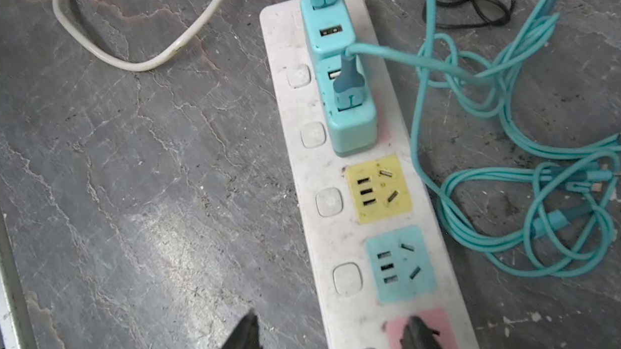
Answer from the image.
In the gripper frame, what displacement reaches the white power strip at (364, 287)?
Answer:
right 2.0 centimetres, down 6.7 centimetres, forward 7.1 centimetres
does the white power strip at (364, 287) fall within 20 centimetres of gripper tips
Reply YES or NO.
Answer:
YES
